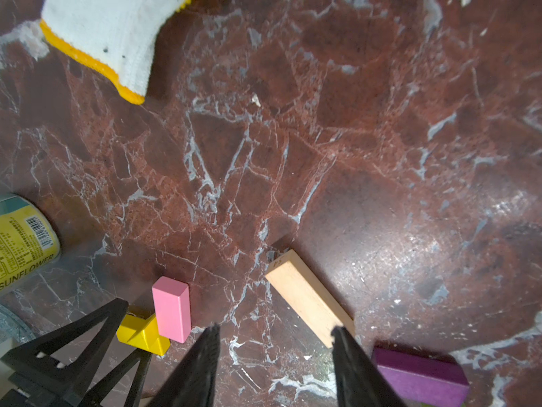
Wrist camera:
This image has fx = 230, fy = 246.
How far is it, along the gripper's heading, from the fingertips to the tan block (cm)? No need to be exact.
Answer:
6 cm
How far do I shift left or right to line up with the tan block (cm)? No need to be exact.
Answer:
right: 2 cm
